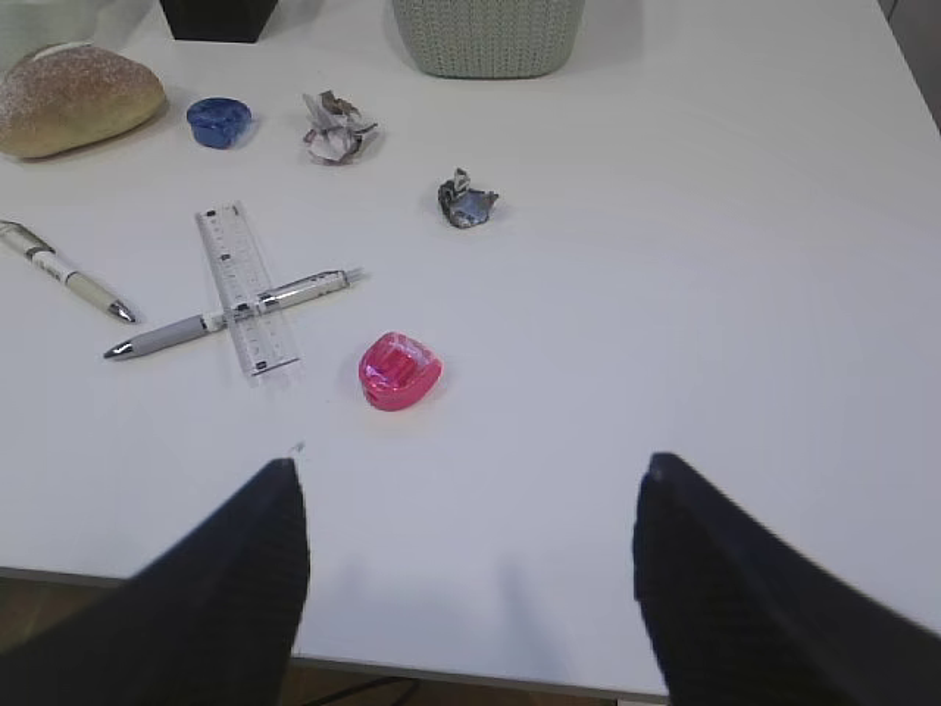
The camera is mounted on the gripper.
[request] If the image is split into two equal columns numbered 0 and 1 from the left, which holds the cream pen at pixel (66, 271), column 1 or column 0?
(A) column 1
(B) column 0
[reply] (B) column 0
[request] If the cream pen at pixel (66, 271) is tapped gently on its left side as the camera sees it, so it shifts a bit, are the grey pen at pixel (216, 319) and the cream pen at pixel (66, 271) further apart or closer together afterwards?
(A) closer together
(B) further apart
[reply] (A) closer together
